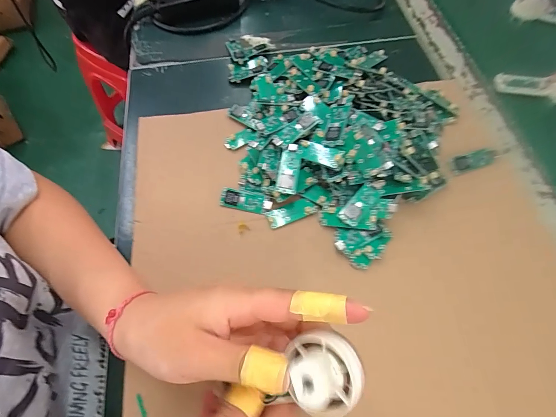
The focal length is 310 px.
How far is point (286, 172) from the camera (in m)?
0.30
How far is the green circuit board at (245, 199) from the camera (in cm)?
31.7
